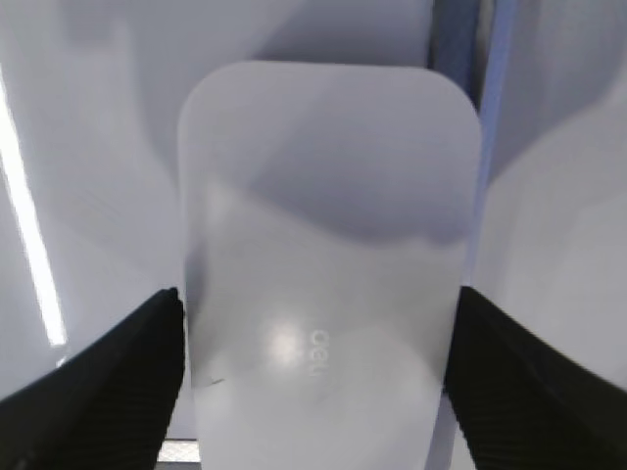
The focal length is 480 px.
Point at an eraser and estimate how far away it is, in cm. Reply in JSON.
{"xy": [324, 255], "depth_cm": 10.5}
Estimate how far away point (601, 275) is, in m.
0.156
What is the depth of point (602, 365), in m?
0.172
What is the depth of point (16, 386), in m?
0.171
